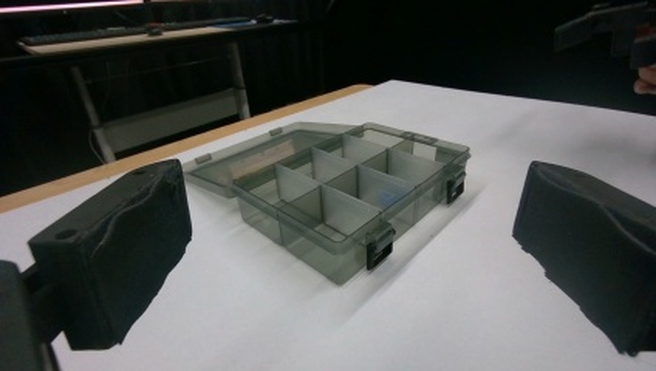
- ok so the grey compartment box located at 348,201 and point 11,138, which one is further away from the camera in this shot
- Point 11,138
